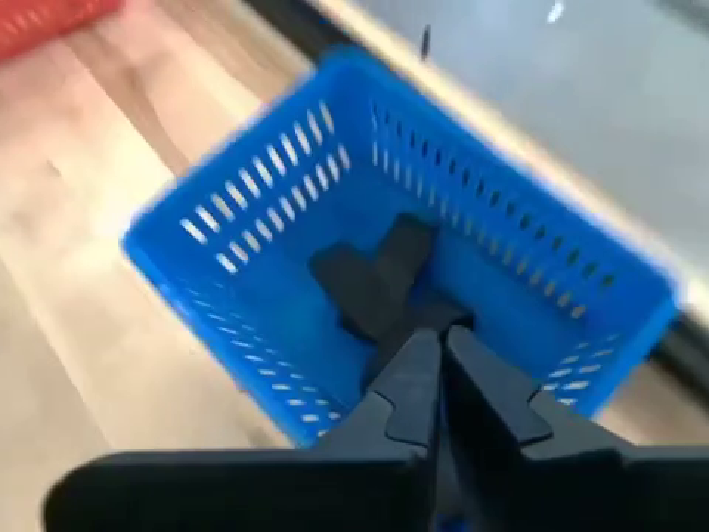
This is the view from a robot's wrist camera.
Prompt: Compute the lateral displacement of the blue basket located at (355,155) from the center of the fingertips.
Options: 0.031 m left | 0.031 m right
Response: 0.031 m left

Prompt: Along the approach axis only, how far from the fingertips to the blue basket?
Options: 0.127 m | 0.228 m
Response: 0.127 m

Prompt: As viewed from the wrist camera, by how much is the blue basket above or below the gripper's line?
Options: 0.026 m down | 0.026 m up
Response: 0.026 m up

